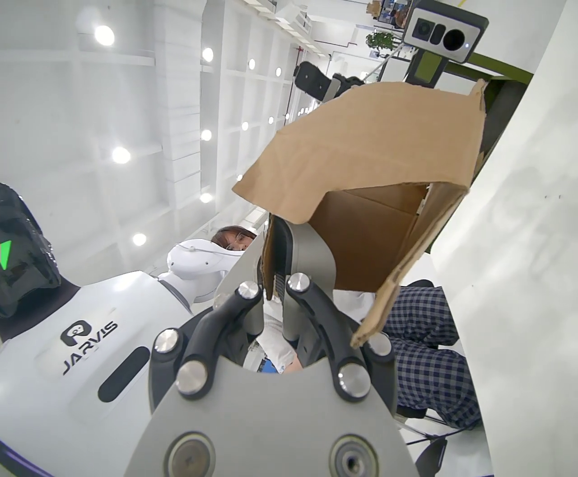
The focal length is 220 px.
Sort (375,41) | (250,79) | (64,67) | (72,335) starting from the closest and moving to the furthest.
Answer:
(72,335)
(64,67)
(375,41)
(250,79)

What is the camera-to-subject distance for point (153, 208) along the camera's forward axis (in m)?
4.114

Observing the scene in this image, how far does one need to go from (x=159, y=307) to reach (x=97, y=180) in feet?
12.751

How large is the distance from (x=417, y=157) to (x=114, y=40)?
174.14 inches

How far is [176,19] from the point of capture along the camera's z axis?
312.7 cm

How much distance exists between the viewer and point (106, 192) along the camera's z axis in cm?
328.2

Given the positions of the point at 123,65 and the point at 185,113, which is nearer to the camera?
the point at 123,65

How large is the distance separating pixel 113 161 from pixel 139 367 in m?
4.070

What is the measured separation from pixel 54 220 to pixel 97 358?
12.817 feet

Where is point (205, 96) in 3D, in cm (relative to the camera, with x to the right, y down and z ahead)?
(-148.3, -261.9, 418.2)

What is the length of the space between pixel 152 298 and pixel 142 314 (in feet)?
0.117

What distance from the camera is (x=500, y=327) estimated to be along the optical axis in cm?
26.9

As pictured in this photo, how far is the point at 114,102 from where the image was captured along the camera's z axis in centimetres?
302.8

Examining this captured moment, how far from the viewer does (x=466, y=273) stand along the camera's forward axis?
0.382m

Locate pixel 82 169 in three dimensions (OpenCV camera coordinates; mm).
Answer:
(-2801, -843, 2916)

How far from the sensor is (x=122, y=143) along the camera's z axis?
10.848 ft

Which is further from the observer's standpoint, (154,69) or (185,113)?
(185,113)

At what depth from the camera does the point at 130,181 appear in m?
3.603

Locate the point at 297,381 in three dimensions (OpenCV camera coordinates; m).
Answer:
(0.005, 0.042, 0.057)

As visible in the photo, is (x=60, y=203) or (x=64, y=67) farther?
(x=60, y=203)

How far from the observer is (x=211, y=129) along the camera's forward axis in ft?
14.624

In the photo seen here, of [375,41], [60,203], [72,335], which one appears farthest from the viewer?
[375,41]

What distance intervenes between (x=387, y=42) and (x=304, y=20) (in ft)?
6.646
